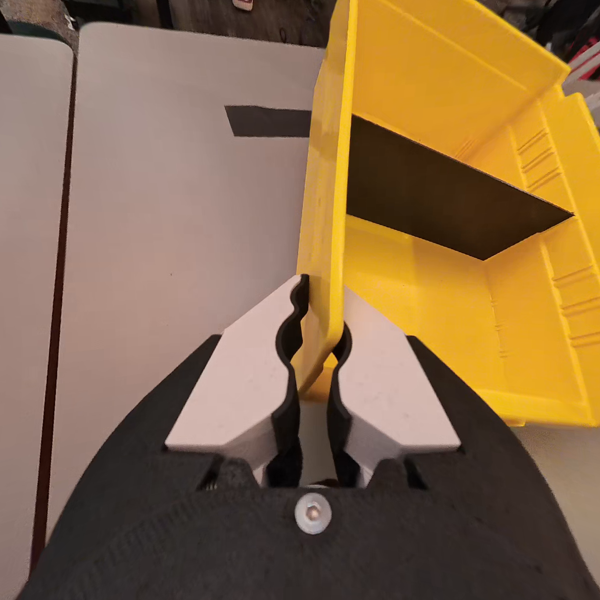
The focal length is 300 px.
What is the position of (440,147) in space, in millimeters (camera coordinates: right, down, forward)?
(146, -156, 301)

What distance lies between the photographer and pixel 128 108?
0.313 meters

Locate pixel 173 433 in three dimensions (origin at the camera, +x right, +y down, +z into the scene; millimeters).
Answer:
(-28, 30, 67)

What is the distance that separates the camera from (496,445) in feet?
0.197

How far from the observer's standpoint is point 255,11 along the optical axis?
1.812 m

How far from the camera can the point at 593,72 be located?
1263 mm

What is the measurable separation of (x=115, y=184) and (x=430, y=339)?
295mm

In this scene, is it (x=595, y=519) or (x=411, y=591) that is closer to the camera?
(x=411, y=591)

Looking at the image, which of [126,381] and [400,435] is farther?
[126,381]

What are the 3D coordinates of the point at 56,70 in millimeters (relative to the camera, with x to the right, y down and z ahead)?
(-257, -243, 338)

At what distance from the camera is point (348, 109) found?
0.132m

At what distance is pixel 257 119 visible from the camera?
340 millimetres

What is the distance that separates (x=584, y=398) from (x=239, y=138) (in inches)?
14.55

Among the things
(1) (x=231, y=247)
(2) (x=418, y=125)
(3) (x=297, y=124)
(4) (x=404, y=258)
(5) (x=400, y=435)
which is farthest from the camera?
(3) (x=297, y=124)

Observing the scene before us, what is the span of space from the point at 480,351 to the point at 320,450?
147 mm

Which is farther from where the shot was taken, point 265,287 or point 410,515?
point 265,287

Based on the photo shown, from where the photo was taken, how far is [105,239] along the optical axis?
24.7 cm

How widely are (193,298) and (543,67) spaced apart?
34.1 cm

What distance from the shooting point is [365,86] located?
26.2 cm

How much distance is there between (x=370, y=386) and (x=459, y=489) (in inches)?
1.11

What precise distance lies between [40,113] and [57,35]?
1484 mm

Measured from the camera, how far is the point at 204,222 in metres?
0.269

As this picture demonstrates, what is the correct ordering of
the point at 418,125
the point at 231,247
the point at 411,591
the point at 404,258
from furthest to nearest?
the point at 418,125 > the point at 231,247 > the point at 404,258 > the point at 411,591
